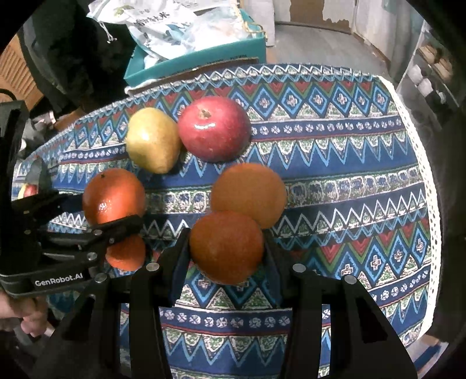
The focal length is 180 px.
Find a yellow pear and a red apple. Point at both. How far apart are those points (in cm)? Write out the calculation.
Yellow pear: pixel (153, 138), depth ≈ 16.6 cm
Red apple: pixel (214, 126), depth ≈ 15.4 cm
Gap across the image ≈ 6.3 cm
Depth gap = 16.6 - 15.4 = 1.2 cm
Total distance = √(gap across the image² + depth gap²) = √(6.3² + 1.2²) = 6.4 cm
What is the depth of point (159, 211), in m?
0.198
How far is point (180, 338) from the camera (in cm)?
13.1
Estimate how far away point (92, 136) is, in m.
0.247
